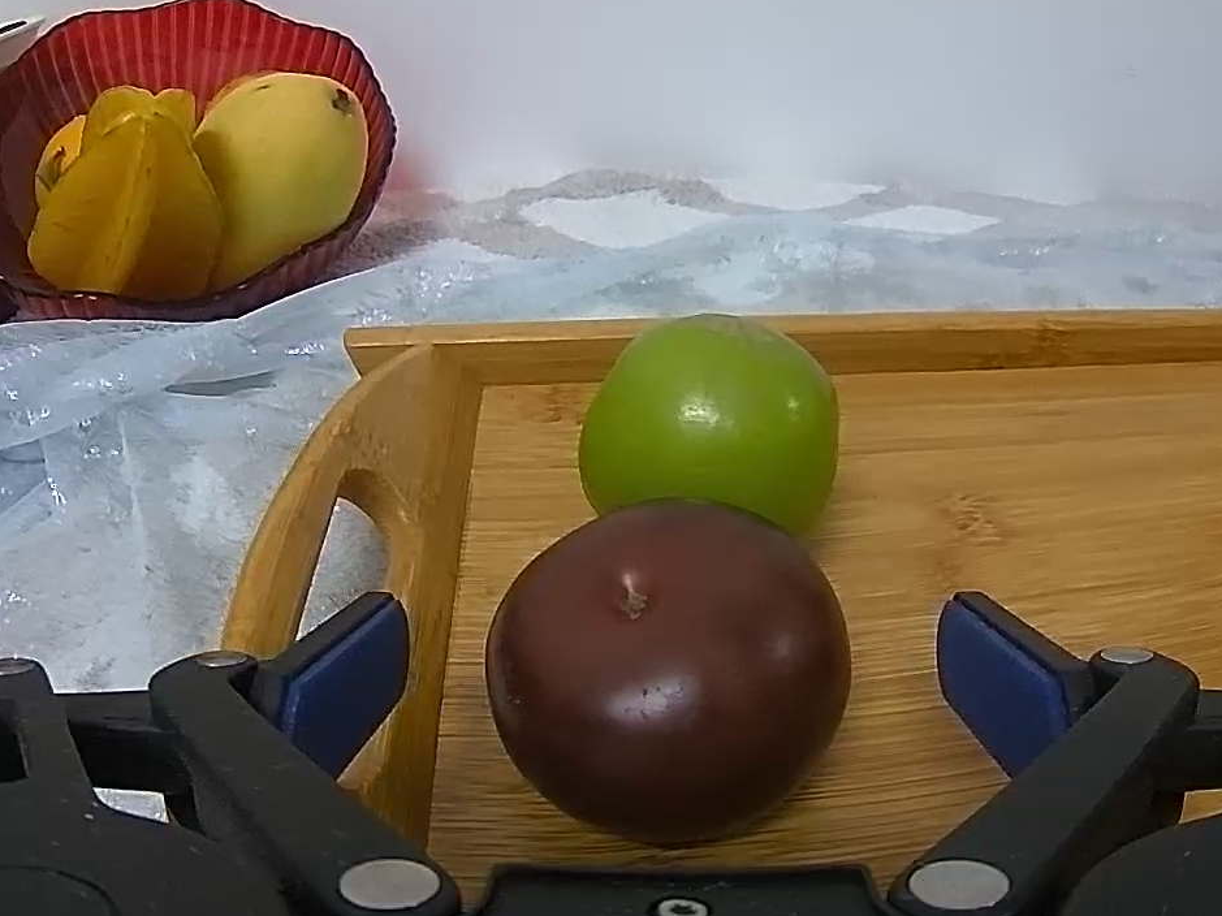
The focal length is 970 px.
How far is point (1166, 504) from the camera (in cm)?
24.9
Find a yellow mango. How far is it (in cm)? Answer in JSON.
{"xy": [283, 173], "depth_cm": 36.1}
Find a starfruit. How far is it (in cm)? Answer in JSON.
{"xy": [130, 198], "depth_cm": 31.7}
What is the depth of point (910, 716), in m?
0.190
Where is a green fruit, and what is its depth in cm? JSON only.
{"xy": [708, 424], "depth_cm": 19.8}
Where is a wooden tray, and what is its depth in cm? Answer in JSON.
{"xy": [1075, 487], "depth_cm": 25.8}
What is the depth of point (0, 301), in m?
0.351
